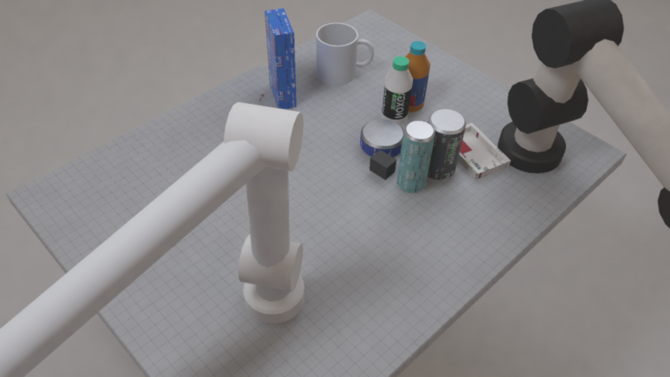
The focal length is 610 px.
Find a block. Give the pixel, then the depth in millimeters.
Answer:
[382, 164], 1113 millimeters

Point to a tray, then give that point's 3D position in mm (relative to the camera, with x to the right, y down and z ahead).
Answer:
[480, 154], at (282, -66, 1180)

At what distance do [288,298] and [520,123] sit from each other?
53.2cm

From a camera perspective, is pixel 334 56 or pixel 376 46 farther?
pixel 376 46

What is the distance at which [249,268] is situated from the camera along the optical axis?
0.85 m

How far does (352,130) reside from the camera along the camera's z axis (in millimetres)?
1223

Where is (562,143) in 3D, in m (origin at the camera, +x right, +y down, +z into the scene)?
(0.433, -0.086, 1.159)

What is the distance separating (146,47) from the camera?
2.51 m

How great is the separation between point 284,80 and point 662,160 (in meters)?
0.69

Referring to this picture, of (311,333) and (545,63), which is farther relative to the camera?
(545,63)

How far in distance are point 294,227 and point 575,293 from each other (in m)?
1.05

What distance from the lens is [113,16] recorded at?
8.740ft

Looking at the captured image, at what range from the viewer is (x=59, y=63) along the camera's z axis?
2.42 meters

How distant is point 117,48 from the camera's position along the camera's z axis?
2.50 meters

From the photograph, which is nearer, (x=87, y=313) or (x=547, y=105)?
(x=87, y=313)

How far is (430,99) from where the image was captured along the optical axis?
50.97 inches

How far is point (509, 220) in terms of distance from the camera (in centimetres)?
107.2

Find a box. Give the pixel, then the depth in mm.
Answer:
(281, 57), 1168 mm

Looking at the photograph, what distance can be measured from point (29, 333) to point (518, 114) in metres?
0.85

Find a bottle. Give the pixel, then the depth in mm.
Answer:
(418,75), 1197 mm

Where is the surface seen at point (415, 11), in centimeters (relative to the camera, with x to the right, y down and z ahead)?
(36.2, -79.6, 274.4)
